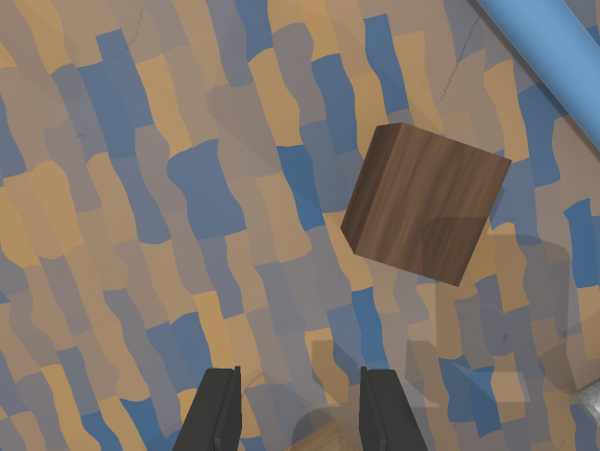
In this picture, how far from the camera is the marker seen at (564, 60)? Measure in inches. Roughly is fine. 5 in
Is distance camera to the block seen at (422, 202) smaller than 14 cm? yes
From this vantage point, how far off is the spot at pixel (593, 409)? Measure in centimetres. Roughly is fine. 15 cm
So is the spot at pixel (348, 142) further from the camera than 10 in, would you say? no
